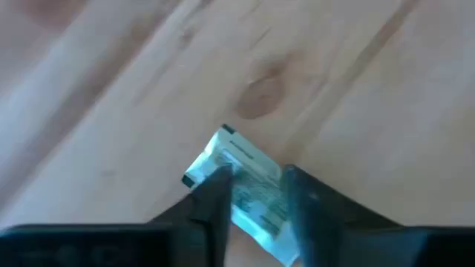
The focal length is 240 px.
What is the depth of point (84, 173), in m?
0.109
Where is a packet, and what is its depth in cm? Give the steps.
Location: (260, 211)
Edge pixels: (233, 222), (279, 167)
Apparent span = √((279 - 233)² + (222 - 167)²) = 72 px
Real span ≈ 2.9 cm
Distance = focal length · real span / apparent span = 240 · 2.9 / 72 = 9.7 cm
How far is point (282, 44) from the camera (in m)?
0.105
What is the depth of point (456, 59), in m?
0.097
